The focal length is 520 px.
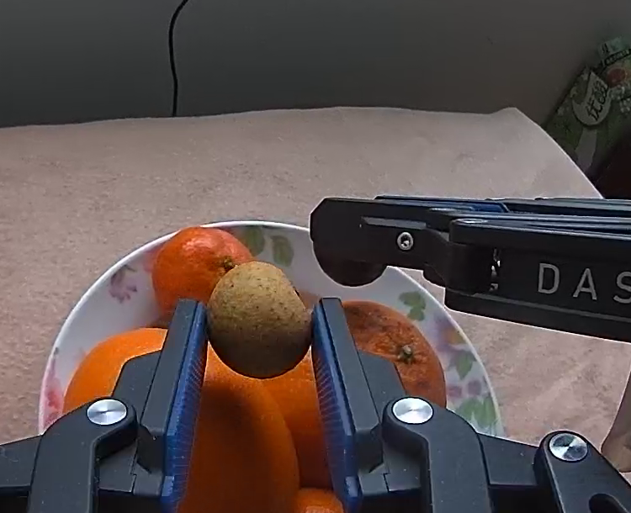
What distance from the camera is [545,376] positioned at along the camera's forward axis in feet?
0.891

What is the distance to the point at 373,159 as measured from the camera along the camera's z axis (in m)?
0.348

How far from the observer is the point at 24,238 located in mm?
215

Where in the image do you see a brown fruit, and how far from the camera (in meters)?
(257,318), 0.117 meters

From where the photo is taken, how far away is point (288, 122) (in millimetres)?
341

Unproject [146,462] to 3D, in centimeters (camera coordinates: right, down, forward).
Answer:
(-2.6, 3.4, 7.6)

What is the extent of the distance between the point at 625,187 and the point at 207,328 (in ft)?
2.819

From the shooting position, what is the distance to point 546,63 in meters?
0.687

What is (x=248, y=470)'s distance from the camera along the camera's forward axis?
125 mm

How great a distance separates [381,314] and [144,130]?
18.9cm

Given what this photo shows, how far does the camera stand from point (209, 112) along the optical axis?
475mm

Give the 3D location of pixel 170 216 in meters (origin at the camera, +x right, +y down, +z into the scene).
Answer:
(-0.074, -0.020, 0.257)

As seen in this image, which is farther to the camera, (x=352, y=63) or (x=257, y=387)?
(x=352, y=63)

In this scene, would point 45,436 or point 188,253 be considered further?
point 188,253

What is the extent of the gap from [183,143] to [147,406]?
23.6 cm

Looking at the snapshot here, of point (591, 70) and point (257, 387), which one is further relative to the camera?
point (591, 70)

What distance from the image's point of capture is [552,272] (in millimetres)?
87

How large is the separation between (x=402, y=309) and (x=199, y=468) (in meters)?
0.139
